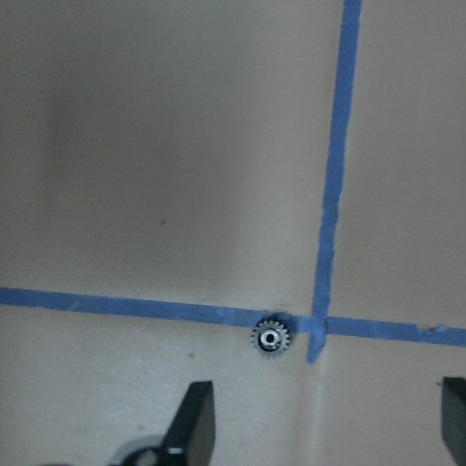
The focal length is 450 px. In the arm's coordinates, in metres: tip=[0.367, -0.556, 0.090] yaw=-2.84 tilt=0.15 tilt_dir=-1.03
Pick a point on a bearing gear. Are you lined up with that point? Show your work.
Bearing gear: pixel (269, 334)
Going straight down, the gripper lands at: (320, 342)
Gap right in the picture ≈ -0.029 m
Gap up in the picture ≈ 0.005 m
Picture right, in the arm's axes = (cos(yaw), sin(yaw)) = (cos(-2.84), sin(-2.84)) = (-0.955, -0.297)
Picture up, in the arm's axes = (-sin(yaw), cos(yaw)) = (0.297, -0.955)
Move = gap right × picture right + gap up × picture up = -0.029 × (-0.955, -0.297) + 0.005 × (0.297, -0.955) = (0.029, 0.004) m
Goal = tip + move = (0.367, -0.556) + (0.029, 0.004) = (0.396, -0.552) m
Length of the move = √(0.029² + 0.004²) = 0.029 m
Lined up (within 0.02 m)? 0.029 ≥ 0.02, so no
